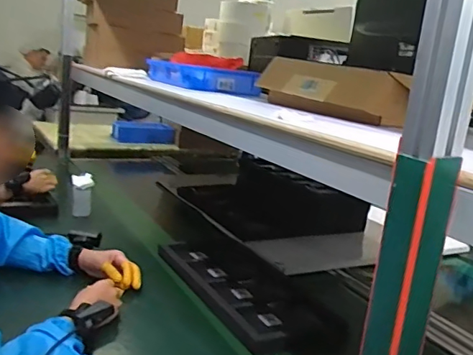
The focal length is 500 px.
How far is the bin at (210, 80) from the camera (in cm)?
149.3
